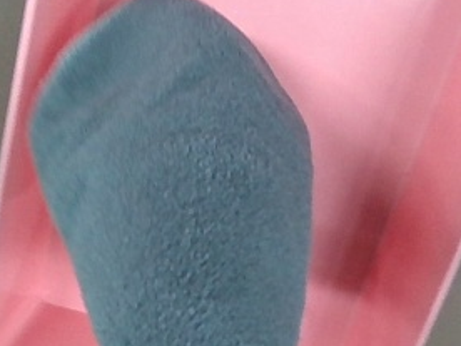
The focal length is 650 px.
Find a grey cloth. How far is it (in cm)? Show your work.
Position in the image: (172, 151)
Edge pixels: (79, 282), (309, 200)
Span in the image = sqrt((309 - 79)^2 + (282 - 200)^2) = 244 px
Real span: about 6.4 cm
Depth = focal length * real span / span in the image = 650 * 6.4 / 244 = 17.0 cm
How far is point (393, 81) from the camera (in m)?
0.409
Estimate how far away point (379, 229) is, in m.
0.443
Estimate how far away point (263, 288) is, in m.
0.150
